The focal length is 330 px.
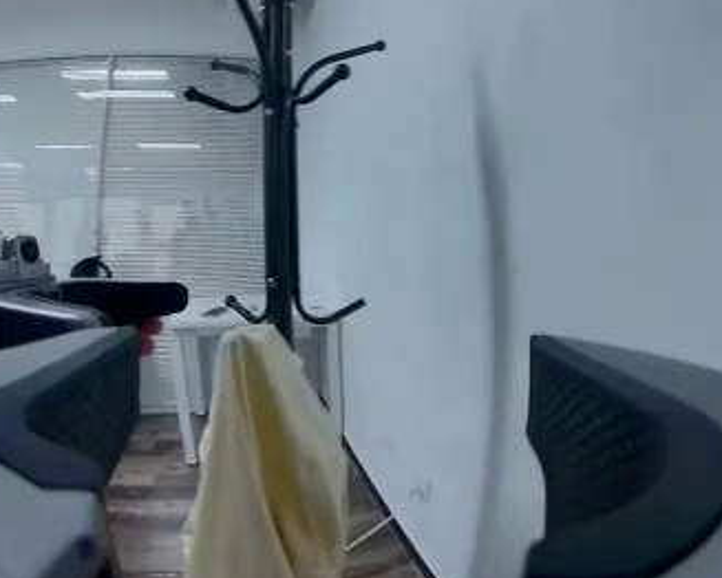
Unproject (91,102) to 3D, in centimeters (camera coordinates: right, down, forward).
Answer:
(-175.3, -107.5, 149.3)

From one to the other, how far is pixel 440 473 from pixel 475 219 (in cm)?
70.5

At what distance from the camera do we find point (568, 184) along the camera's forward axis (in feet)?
1.495

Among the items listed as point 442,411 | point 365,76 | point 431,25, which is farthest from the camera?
point 365,76

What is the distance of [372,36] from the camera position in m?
0.942

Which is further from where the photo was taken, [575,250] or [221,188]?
[221,188]

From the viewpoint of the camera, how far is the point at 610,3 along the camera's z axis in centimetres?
28.4

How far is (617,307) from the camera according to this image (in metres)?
0.428

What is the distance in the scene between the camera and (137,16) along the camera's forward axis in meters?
1.425

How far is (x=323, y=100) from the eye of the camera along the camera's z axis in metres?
1.571

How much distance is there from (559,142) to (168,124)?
2.137 metres

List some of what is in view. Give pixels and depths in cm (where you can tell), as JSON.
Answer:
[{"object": "coat stand", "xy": [274, 126], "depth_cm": 43.2}, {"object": "yellow garment", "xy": [257, 504]}]

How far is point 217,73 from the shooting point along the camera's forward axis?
68.09 inches

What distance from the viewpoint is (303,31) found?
1818 mm

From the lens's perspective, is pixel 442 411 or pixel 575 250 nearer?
pixel 575 250

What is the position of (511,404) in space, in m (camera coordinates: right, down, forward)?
(0.290, 0.237, 0.660)

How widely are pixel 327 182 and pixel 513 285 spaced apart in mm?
1235

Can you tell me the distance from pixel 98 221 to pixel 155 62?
112.6cm
